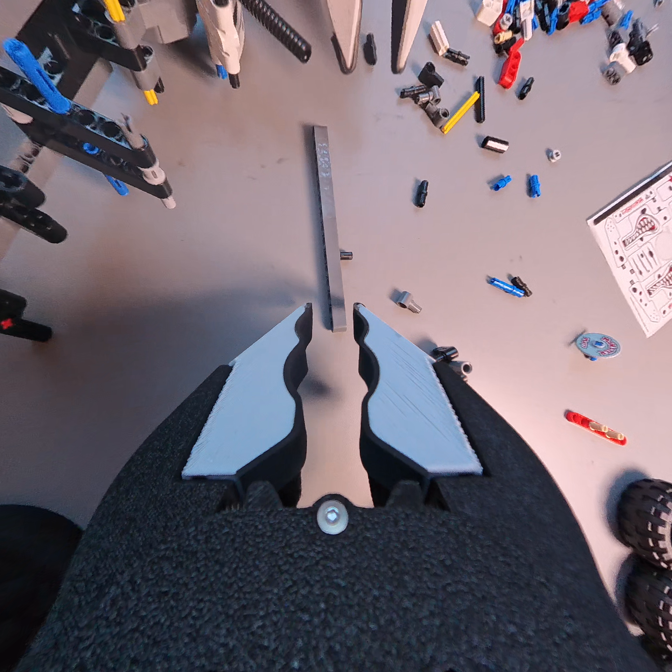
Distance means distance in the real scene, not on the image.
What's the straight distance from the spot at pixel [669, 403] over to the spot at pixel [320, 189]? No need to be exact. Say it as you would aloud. Thirty-two centimetres.
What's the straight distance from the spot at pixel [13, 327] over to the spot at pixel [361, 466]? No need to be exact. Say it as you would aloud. Seventeen centimetres.
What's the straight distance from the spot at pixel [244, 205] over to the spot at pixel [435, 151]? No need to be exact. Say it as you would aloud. Thirteen centimetres.
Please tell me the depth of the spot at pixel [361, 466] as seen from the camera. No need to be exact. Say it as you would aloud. Sixteen centimetres.
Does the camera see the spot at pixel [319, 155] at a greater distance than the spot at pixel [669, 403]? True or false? False.
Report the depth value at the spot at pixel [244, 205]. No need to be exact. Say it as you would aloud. Sixteen centimetres.
